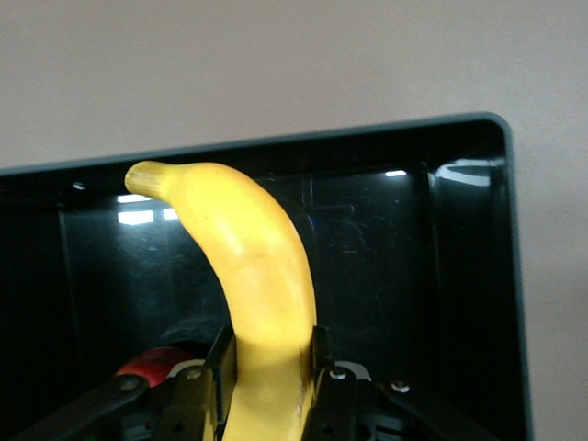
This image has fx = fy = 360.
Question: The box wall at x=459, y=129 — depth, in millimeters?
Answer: Estimated at 182 mm.

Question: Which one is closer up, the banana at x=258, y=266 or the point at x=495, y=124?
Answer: The banana at x=258, y=266, by the look of it.

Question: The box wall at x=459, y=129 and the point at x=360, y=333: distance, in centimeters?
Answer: Approximately 16.8 cm.

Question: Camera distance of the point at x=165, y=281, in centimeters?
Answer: The depth is 28.8 cm.

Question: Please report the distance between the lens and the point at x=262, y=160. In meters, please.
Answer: It's about 0.221 m away.

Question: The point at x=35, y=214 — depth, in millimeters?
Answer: 271 mm from the camera.

